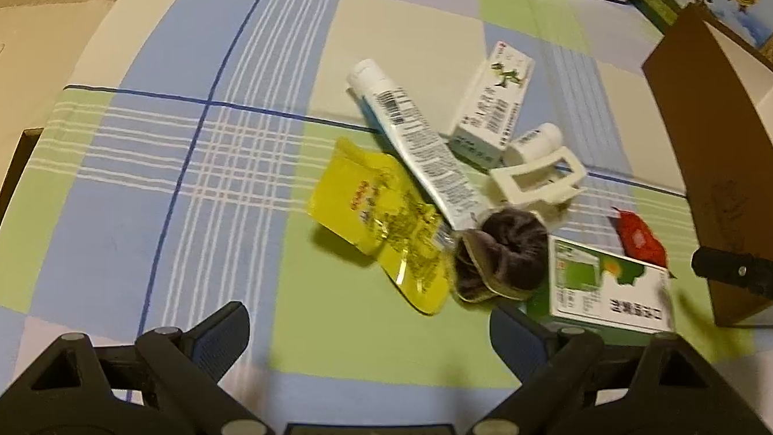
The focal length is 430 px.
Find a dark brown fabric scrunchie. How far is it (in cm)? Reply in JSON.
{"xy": [503, 265], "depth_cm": 23.0}
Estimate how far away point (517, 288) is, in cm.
22.9
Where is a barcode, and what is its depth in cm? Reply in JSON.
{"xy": [393, 108], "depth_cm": 28.7}
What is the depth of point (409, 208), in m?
0.253
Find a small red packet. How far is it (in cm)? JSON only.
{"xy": [638, 239], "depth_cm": 28.6}
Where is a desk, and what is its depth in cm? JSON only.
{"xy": [162, 195], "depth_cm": 24.5}
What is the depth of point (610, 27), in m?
0.487
